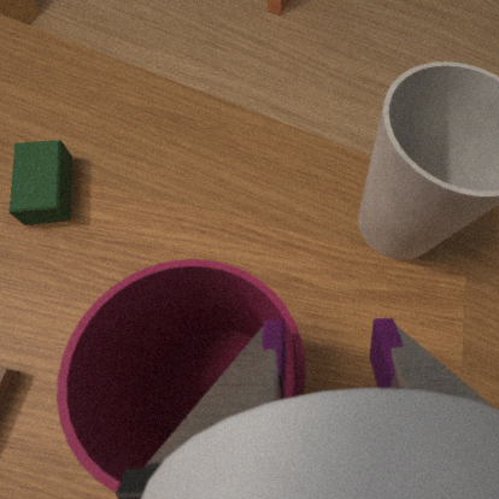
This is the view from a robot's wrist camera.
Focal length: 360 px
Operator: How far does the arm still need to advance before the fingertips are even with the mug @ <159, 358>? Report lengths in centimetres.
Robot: 6.4 centimeters.
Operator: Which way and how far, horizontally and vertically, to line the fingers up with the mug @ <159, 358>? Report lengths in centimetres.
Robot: Left: 9.2 centimeters / down: 6.4 centimeters.
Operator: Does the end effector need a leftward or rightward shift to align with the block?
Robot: Left.
